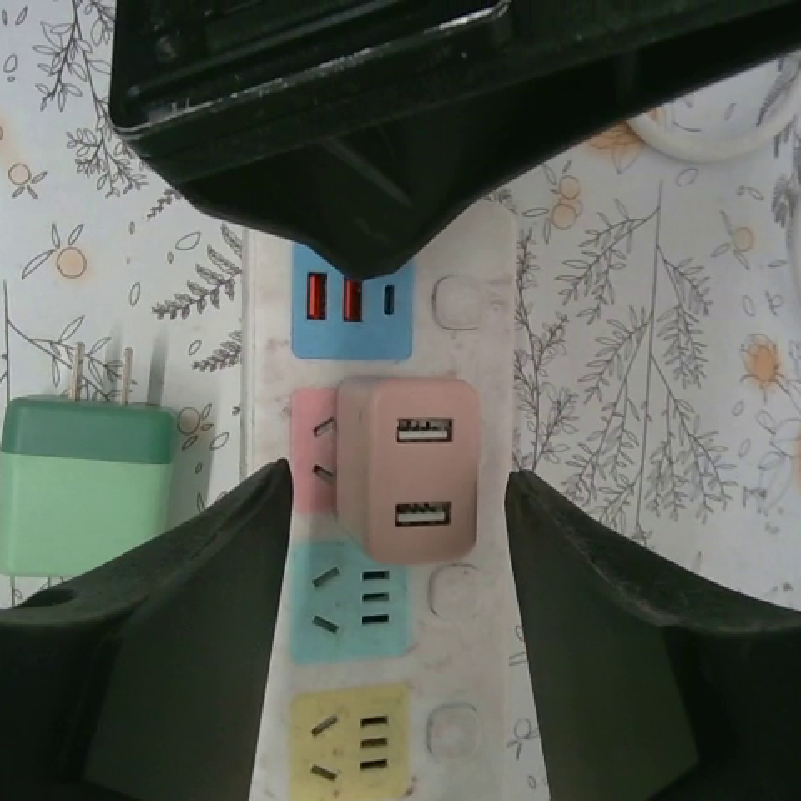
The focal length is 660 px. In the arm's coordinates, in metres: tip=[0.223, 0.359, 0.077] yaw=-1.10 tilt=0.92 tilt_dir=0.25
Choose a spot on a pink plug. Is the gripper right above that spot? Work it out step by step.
Pink plug: pixel (406, 469)
Where the gripper would land: (397, 482)
Offset right in the picture ≈ 0.000 m
Offset up in the picture ≈ 0.004 m
Picture right, in the arm's axes = (cos(yaw), sin(yaw)) = (cos(-1.10), sin(-1.10)) = (0.454, -0.891)
Picture up, in the arm's axes = (-sin(yaw), cos(yaw)) = (0.891, 0.454)
Move = offset right × picture right + offset up × picture up = 0.000 × (0.454, -0.891) + 0.004 × (0.891, 0.454) = (0.004, 0.002) m
New position = tip + move = (0.223, 0.359) + (0.004, 0.002) = (0.227, 0.361) m
Distance to move = √(0.004² + 0.002²) = 0.004 m
Lined up (within 0.02 m)? 0.004 < 0.02, so yes
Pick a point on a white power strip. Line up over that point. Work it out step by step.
White power strip: pixel (461, 319)
Where the gripper would land: (397, 482)
Offset right in the picture ≈ 0.028 m
Offset up in the picture ≈ 0.042 m
Picture right, in the arm's axes = (cos(yaw), sin(yaw)) = (cos(-1.10), sin(-1.10)) = (0.454, -0.891)
Picture up, in the arm's axes = (-sin(yaw), cos(yaw)) = (0.891, 0.454)
Move = offset right × picture right + offset up × picture up = 0.028 × (0.454, -0.891) + 0.042 × (0.891, 0.454) = (0.050, -0.006) m
New position = tip + move = (0.223, 0.359) + (0.050, -0.006) = (0.273, 0.353) m
Distance to move = √(0.050² + (-0.006)²) = 0.050 m
Lined up already (within 0.02 m)? 0.050 ≥ 0.02, so no
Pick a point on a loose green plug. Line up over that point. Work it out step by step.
Loose green plug: pixel (87, 484)
Where the gripper would land: (397, 482)
Offset right in the picture ≈ -0.072 m
Offset up in the picture ≈ -0.004 m
Picture right, in the arm's axes = (cos(yaw), sin(yaw)) = (cos(-1.10), sin(-1.10)) = (0.454, -0.891)
Picture up, in the arm's axes = (-sin(yaw), cos(yaw)) = (0.891, 0.454)
Move = offset right × picture right + offset up × picture up = -0.072 × (0.454, -0.891) + (-0.004) × (0.891, 0.454) = (-0.036, 0.062) m
New position = tip + move = (0.223, 0.359) + (-0.036, 0.062) = (0.187, 0.421) m
Distance to move = √((-0.036)² + 0.062²) = 0.072 m
Lined up already (within 0.02 m)? 0.072 ≥ 0.02, so no
